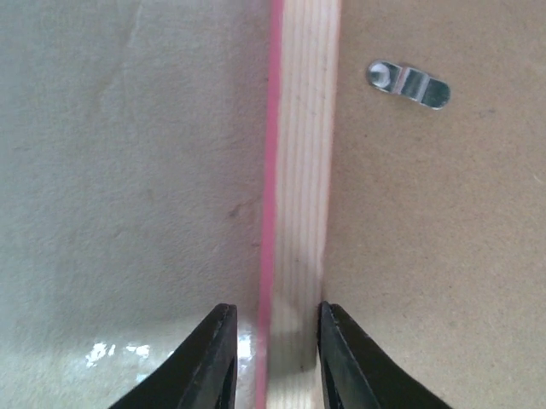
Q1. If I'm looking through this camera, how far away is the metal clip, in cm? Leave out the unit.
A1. 10.1

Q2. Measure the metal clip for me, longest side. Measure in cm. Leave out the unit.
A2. 2.8

